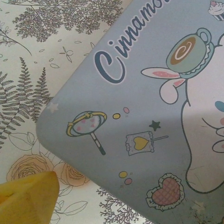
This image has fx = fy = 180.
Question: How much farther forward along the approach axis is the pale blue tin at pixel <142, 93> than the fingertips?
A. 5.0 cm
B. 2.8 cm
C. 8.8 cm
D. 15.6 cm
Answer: B. 2.8 cm

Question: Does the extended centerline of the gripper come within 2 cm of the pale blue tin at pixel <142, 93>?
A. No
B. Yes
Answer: A. No

